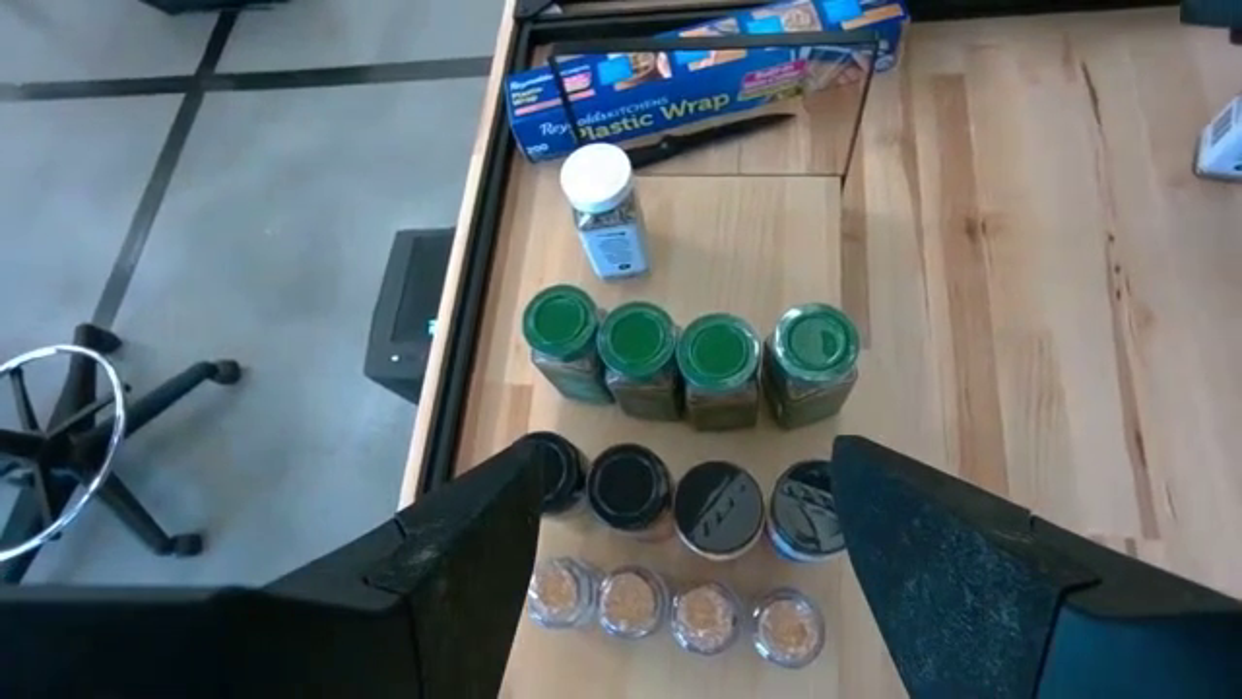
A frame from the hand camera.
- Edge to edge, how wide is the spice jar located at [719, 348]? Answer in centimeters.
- 4.0 cm
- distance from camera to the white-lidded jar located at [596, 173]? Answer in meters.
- 0.392 m
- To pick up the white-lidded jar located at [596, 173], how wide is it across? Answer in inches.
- 1.6 in
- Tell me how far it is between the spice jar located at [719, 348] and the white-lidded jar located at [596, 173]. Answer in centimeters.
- 14.0 cm
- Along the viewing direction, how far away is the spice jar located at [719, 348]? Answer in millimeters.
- 338 mm
